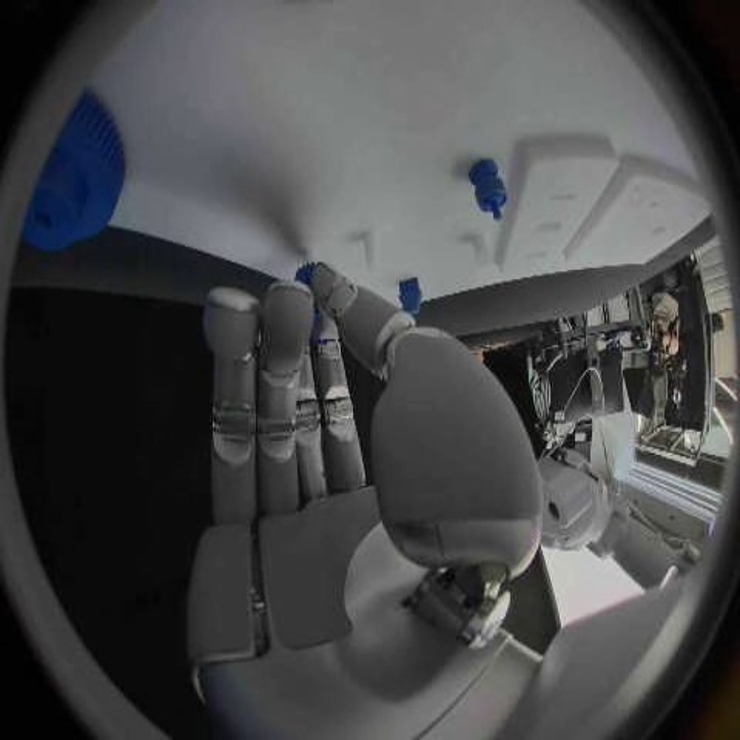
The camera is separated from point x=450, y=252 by 0.14 m.
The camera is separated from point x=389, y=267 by 0.16 m.
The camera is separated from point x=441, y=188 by 0.08 m.
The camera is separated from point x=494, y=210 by 0.07 m.
